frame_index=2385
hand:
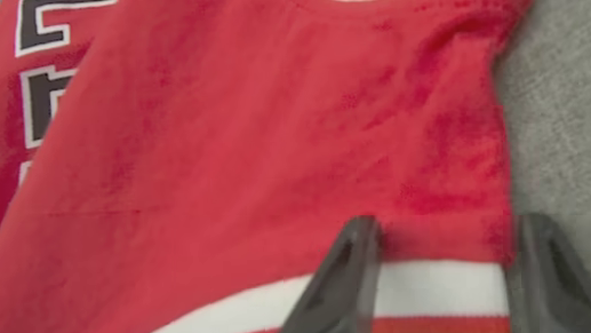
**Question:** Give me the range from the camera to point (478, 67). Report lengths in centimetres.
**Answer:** It's roughly 10 centimetres from the lens.

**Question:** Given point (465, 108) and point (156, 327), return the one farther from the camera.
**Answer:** point (156, 327)

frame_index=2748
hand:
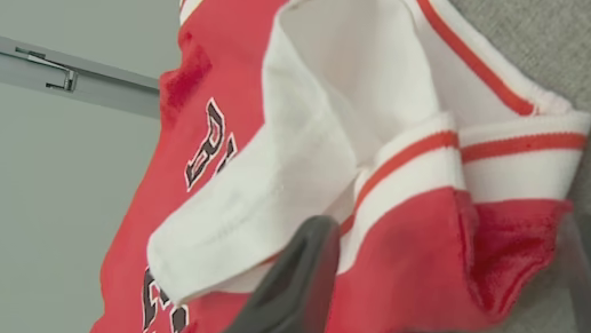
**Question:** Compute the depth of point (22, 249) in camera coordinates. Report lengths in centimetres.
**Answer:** That's 101 centimetres.

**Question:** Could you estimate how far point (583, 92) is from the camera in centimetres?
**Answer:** Somewhere near 11 centimetres.

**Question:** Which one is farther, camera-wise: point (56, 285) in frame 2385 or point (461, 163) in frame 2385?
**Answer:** Probably point (56, 285) in frame 2385.

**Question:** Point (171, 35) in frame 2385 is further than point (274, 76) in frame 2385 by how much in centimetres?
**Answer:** By about 2 centimetres.

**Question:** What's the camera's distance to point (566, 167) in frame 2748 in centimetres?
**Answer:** It's 10 centimetres away.

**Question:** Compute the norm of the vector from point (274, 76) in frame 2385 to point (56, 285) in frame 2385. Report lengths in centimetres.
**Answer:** The distance is about 8 centimetres.

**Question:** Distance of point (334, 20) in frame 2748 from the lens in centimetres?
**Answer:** It's about 14 centimetres away.

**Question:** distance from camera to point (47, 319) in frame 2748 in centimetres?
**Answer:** 115 centimetres, roughly.

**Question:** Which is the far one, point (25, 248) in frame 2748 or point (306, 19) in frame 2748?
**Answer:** Point (25, 248) in frame 2748 is more distant.

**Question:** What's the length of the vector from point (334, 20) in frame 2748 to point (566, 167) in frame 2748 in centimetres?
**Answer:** It comes to 7 centimetres.

